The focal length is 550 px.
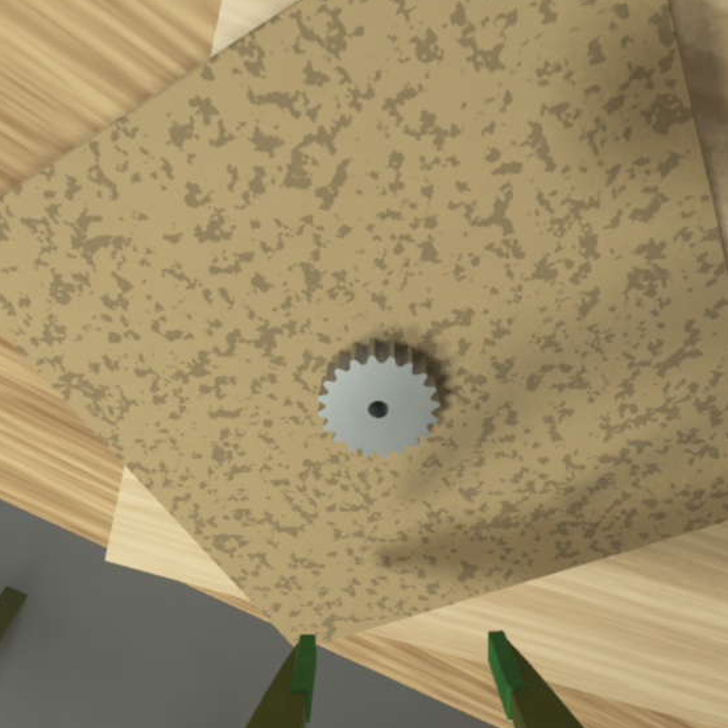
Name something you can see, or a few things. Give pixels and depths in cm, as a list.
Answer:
- box (426,234): 15.3 cm
- gear (387,384): 16.4 cm

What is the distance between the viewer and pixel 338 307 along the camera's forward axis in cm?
16.5

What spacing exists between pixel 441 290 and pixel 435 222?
20 millimetres

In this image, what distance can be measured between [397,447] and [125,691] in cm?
227.5

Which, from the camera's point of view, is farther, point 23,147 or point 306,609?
point 306,609

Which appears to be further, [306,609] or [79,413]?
[306,609]

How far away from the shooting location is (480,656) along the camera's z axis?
28.2 centimetres

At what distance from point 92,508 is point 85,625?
6.203ft

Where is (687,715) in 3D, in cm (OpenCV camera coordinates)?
(17.6, 19.1, 30.1)

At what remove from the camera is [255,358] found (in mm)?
175

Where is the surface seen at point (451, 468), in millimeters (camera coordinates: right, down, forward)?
(31, 37, 194)

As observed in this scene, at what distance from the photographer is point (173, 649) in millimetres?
1825

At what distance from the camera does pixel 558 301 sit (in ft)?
0.530

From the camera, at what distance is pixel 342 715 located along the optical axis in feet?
6.498

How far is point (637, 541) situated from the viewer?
0.682 feet

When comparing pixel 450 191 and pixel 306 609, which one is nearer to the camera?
pixel 450 191

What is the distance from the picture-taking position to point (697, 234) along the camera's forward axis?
150 millimetres

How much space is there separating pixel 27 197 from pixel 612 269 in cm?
16.4
